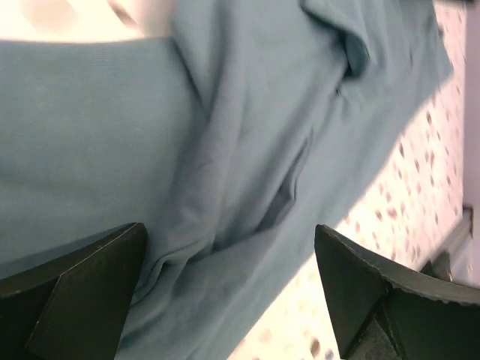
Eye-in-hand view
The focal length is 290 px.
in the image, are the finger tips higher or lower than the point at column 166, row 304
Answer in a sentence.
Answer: In the image, the finger tips appear higher than the point at column 166, row 304.
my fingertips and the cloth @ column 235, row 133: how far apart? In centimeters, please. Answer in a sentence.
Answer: Measured from the fingertips, the cloth @ column 235, row 133 is 6.1 cm away.
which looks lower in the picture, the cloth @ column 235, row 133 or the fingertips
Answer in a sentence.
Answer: In the picture, the fingertips appear lower than the cloth @ column 235, row 133.
